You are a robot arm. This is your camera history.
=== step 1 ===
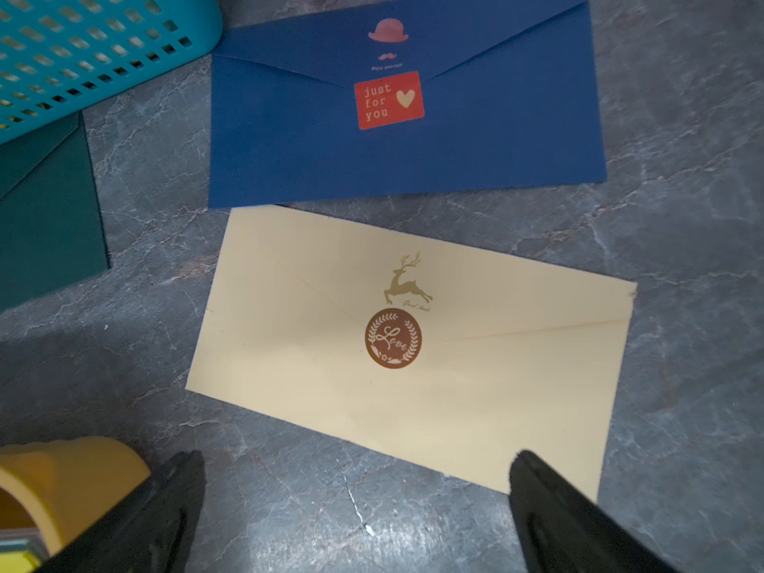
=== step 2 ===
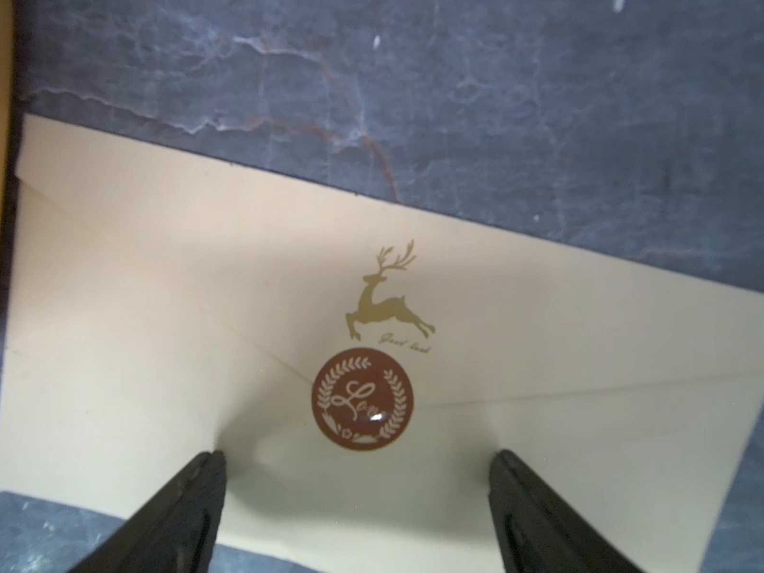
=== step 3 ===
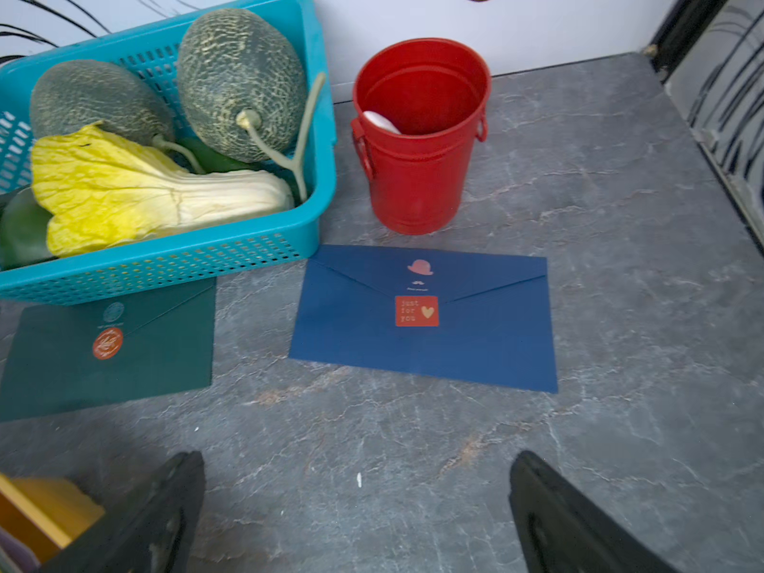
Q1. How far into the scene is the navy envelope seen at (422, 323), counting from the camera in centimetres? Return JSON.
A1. {"answer_cm": 28.1}

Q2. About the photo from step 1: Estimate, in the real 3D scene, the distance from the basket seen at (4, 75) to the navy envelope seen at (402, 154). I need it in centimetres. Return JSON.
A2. {"answer_cm": 21.1}

